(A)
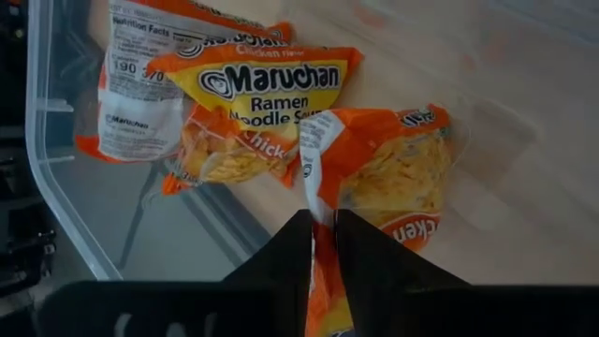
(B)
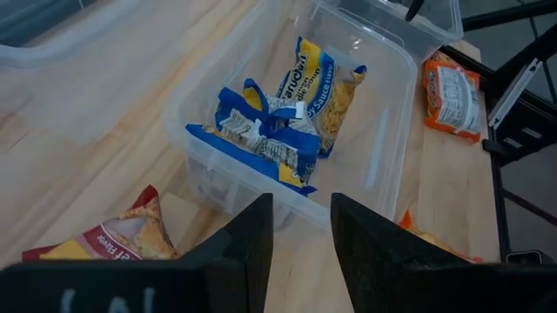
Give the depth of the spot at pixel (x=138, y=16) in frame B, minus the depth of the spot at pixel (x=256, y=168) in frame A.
8.9 cm
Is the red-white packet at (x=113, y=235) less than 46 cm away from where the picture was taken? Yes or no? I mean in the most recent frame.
yes
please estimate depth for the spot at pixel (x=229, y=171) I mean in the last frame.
19.2 cm
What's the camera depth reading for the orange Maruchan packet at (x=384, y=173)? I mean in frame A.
12.0 cm
